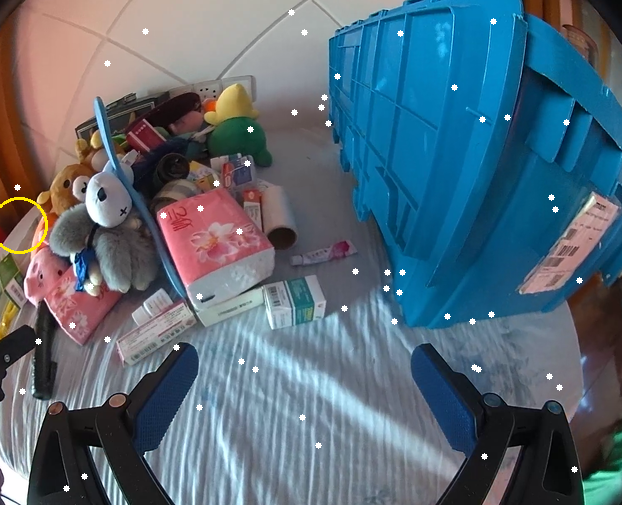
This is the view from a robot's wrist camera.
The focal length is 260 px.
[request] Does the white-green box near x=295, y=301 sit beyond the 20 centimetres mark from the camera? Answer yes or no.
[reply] Yes.
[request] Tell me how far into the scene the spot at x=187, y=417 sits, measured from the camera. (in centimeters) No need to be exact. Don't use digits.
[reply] Nineteen centimetres.
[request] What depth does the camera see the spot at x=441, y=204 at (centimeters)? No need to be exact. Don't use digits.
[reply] Fourteen centimetres.
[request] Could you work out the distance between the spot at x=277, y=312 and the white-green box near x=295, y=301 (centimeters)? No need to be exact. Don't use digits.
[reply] Two centimetres.
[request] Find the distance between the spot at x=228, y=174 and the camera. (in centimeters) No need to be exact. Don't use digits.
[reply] Thirty-nine centimetres.
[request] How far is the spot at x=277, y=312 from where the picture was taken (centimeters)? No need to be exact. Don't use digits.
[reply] Twenty-four centimetres.
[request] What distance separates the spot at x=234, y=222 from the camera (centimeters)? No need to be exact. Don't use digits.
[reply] Twenty-four centimetres.
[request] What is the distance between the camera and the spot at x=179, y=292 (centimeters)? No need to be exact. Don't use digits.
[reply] Twenty-five centimetres.
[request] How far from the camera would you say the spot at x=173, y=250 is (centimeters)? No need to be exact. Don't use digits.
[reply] Twenty-two centimetres.
